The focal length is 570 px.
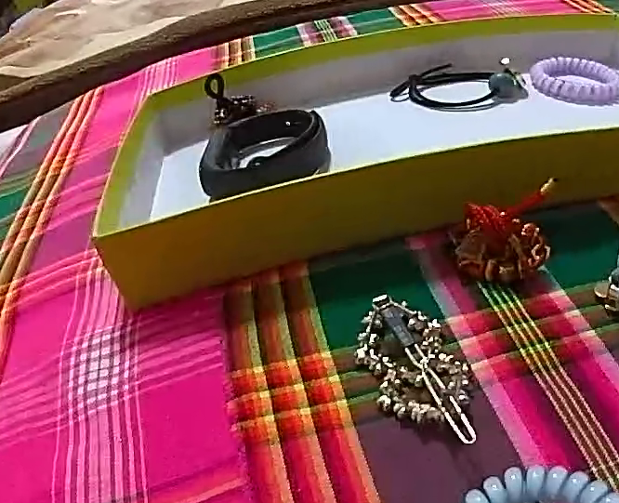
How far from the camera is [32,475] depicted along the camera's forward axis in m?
0.158

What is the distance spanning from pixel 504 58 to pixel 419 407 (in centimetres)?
24.3

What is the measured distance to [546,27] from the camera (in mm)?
303

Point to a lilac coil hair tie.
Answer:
(578, 79)

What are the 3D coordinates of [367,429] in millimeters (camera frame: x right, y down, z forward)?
(15, 46, 144)

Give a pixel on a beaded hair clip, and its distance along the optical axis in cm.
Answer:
[415,365], 15.3 cm

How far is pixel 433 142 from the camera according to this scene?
9.91 inches

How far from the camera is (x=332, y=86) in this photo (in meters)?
0.313

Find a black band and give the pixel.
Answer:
[267, 161]

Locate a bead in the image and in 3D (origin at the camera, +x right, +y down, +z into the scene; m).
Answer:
(453, 86), at (0.073, -0.093, 0.299)

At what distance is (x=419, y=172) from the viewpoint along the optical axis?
186 millimetres

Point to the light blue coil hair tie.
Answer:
[559,496]

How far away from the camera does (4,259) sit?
0.271 m

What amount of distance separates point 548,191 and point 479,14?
290mm

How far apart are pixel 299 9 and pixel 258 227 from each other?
0.467m

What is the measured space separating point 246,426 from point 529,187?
0.126 metres

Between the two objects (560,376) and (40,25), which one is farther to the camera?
(40,25)

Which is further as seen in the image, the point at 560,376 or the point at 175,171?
the point at 175,171

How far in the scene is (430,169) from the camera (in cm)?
18.5

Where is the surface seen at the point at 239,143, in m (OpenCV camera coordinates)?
(-0.036, -0.053, 0.277)

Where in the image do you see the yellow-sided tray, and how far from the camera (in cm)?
(276, 254), 19.9 cm

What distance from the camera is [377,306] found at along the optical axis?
168mm

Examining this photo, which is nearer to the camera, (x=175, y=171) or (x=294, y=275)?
(x=294, y=275)
